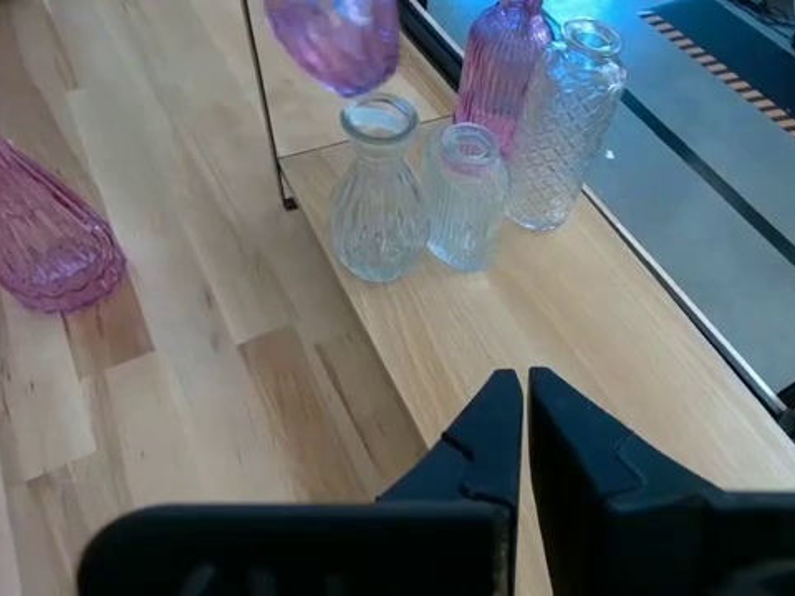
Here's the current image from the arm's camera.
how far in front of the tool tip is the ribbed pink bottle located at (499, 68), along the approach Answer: 11.3 inches.
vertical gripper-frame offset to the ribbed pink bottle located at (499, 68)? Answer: Up by 2.9 inches.
